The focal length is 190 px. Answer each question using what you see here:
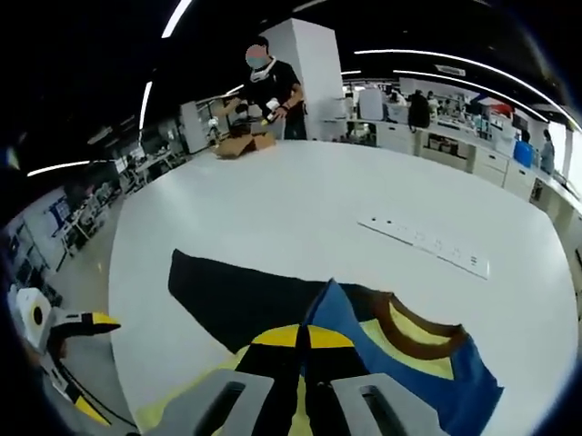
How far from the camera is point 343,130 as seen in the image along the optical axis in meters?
2.39

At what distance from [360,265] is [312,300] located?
0.10m

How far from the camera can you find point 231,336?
0.23m

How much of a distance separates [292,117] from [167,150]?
4.66 metres

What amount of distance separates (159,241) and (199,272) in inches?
9.97

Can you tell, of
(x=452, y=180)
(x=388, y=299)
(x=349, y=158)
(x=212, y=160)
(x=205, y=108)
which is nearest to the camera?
(x=388, y=299)

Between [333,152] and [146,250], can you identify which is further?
[333,152]

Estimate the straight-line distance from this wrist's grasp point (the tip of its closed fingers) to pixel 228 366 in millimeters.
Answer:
159

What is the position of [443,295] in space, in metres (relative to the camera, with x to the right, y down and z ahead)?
(0.221, 0.092, 0.224)

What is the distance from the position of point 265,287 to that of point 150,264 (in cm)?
33.4

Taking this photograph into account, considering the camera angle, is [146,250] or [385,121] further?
[385,121]

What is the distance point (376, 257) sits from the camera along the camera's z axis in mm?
310

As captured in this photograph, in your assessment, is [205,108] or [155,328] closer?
[155,328]

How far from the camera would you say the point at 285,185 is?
22.65 inches

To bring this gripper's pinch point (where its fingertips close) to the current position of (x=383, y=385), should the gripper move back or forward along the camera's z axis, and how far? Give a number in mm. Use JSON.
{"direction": "back", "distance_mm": 79}

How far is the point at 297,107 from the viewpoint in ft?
4.05

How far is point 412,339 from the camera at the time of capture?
179mm

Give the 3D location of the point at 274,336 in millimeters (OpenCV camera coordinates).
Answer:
(-13, 53, 90)

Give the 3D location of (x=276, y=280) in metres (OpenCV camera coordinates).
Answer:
(-0.035, 0.071, 0.298)

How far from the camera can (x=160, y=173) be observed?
149.58 inches

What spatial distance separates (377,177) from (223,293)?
0.53 meters

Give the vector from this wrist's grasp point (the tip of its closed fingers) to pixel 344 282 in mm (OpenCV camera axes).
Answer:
(57, 16, 154)

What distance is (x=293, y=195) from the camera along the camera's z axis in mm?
517

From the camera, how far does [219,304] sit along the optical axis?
0.27 m

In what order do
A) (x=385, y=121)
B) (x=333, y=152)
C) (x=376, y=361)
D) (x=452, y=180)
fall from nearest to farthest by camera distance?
(x=376, y=361) → (x=452, y=180) → (x=333, y=152) → (x=385, y=121)

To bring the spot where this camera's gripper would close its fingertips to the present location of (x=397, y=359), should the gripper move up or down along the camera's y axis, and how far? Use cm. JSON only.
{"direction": "down", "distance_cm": 8.9}

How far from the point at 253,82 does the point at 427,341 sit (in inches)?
63.01
